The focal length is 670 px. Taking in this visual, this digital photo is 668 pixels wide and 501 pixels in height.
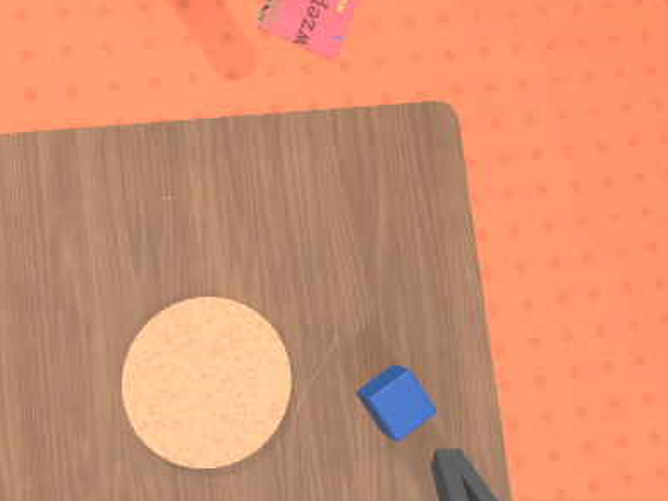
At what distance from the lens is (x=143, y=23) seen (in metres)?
0.392

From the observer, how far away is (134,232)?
1.257 feet

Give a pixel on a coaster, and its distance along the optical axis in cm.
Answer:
(206,383), 38.4 cm

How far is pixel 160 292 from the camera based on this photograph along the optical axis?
0.385 m

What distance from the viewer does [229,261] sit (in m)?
0.396

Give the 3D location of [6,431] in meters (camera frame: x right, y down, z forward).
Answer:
(-0.183, 0.101, 0.359)

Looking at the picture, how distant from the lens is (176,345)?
38.1 centimetres

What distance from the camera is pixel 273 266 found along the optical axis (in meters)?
0.402

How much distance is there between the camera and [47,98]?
0.376 meters

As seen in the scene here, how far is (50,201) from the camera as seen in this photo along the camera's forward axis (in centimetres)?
37.2

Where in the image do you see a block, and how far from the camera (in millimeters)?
[395,402], 385 millimeters

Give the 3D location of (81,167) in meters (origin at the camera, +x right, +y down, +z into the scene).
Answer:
(-0.148, -0.049, 0.378)
